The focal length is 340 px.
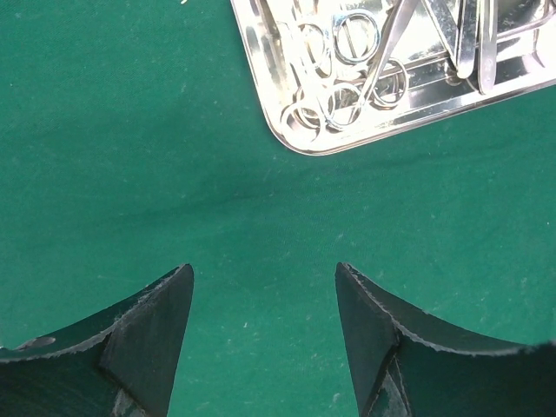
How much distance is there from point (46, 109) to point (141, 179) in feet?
0.21

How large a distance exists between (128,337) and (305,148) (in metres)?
0.16

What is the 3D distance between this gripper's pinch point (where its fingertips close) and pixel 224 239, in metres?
0.09

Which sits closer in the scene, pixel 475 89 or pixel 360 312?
pixel 360 312

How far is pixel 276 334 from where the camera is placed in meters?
0.26

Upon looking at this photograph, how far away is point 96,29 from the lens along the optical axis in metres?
0.18

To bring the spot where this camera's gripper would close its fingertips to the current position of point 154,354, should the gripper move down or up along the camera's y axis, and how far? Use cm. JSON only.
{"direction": "down", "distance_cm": 1.8}

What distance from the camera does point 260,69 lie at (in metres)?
0.20

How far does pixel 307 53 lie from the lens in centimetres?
20.0

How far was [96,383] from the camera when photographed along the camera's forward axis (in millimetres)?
68

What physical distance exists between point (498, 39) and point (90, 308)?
321 millimetres

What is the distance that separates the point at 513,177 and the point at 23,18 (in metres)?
0.32

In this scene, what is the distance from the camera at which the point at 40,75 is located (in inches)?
7.36

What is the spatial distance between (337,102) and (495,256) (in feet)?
0.57

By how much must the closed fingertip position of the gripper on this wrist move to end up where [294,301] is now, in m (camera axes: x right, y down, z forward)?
(0.016, 0.042, 0.101)

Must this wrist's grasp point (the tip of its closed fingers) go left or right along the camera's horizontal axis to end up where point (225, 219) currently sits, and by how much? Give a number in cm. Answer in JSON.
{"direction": "left", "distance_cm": 3.0}

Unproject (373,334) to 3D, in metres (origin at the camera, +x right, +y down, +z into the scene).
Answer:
(0.024, 0.034, 0.092)

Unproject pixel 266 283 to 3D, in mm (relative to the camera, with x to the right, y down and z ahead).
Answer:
(-12, 52, 242)

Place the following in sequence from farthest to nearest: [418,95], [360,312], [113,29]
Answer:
[418,95] → [113,29] → [360,312]

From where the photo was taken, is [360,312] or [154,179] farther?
[154,179]

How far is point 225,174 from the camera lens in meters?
0.22

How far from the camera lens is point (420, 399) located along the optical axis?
0.06m

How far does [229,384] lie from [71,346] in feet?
0.74

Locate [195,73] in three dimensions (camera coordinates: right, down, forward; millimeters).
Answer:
(-51, -81, 197)

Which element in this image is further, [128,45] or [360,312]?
[128,45]

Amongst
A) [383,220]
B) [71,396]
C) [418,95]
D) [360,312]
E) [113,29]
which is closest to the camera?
[71,396]

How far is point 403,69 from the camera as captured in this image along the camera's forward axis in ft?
0.69
